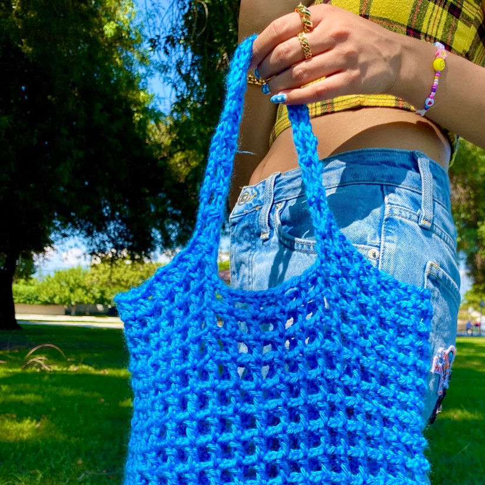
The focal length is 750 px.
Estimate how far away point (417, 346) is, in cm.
67.4
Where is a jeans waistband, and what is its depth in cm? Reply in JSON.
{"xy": [356, 172], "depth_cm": 72.1}
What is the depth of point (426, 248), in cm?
72.1
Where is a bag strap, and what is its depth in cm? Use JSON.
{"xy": [226, 162], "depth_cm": 66.5}
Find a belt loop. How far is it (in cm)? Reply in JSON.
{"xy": [425, 191], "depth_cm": 72.7}
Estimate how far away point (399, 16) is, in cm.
77.2
